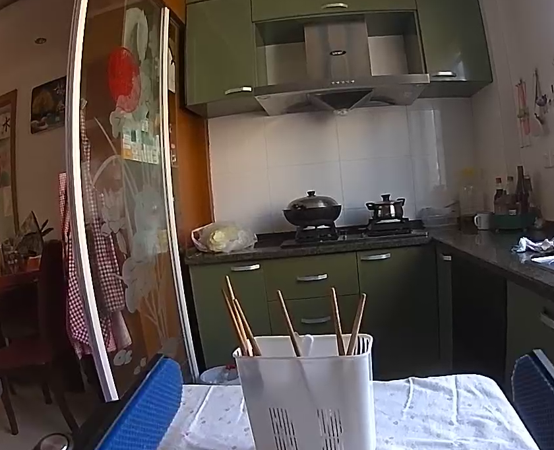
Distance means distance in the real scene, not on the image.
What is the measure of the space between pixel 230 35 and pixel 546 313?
83.20 inches

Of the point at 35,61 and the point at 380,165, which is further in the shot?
the point at 35,61

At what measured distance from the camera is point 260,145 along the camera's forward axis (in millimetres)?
2568

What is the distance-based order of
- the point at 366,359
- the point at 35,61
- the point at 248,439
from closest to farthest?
the point at 366,359
the point at 248,439
the point at 35,61

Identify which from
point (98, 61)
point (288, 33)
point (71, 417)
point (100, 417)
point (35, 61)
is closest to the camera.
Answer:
point (100, 417)

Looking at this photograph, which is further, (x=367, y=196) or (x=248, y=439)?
(x=367, y=196)

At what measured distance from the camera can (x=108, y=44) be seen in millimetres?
1437

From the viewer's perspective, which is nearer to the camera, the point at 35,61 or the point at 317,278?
the point at 317,278

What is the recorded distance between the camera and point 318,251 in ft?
6.55

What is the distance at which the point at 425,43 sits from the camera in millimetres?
2011

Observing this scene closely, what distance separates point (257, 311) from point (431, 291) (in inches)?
35.42

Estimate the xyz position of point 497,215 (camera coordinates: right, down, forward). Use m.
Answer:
(1.088, -0.058, 1.807)

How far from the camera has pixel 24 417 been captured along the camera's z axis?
6.102 feet

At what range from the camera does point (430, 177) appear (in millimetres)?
2430

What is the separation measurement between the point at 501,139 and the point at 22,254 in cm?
304.3

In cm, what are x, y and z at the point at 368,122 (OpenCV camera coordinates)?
(56.2, -65.3, 246.7)

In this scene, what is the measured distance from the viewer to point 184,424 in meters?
0.55

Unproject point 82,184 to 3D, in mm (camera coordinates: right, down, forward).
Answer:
(-671, -142, 1274)

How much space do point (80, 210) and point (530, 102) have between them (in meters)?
2.03

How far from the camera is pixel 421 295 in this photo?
1.94m

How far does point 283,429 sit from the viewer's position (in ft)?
1.33

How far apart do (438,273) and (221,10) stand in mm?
1920

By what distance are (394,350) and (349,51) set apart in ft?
5.49
